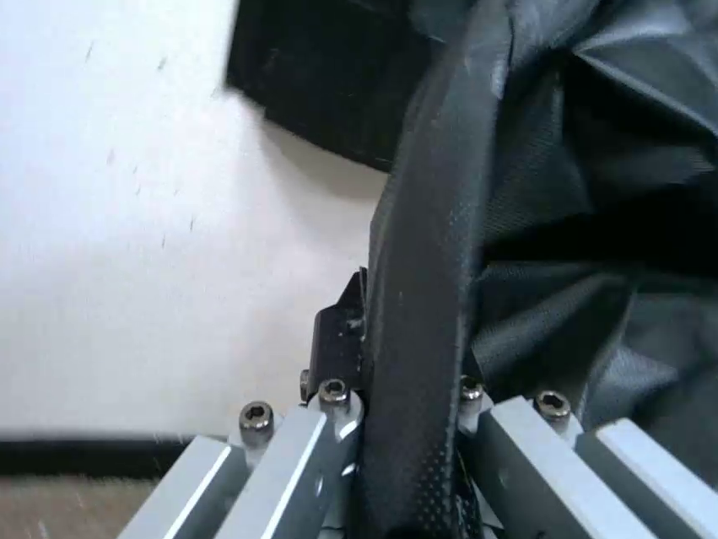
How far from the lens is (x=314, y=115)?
377mm

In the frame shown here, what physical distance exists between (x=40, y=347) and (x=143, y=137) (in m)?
0.215

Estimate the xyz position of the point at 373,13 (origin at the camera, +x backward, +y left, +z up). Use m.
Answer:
(-0.336, -0.012, 0.157)

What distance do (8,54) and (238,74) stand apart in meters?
0.175

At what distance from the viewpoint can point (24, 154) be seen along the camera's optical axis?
0.343m

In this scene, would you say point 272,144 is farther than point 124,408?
No

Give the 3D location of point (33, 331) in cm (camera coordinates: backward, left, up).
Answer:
(-41.4, 33.8, -4.9)

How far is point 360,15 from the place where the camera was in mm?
337

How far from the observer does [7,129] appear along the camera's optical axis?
1.088 ft

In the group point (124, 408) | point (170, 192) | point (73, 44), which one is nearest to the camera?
point (73, 44)

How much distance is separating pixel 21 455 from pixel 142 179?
308mm

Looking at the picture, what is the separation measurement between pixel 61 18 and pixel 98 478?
410 millimetres

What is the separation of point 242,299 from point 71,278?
170 millimetres

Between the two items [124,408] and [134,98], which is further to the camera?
[124,408]

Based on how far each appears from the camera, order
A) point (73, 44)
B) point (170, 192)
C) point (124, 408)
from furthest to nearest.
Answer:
point (124, 408) → point (170, 192) → point (73, 44)

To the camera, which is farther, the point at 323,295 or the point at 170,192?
the point at 323,295

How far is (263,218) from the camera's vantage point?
0.434m

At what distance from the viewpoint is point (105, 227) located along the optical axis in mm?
391

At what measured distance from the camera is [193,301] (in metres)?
0.453

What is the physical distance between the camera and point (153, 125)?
0.364 metres

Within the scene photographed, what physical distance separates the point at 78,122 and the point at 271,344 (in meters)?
0.267

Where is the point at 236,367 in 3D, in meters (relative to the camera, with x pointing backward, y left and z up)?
(-0.509, 0.152, -0.092)

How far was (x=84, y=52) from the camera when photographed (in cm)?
32.5
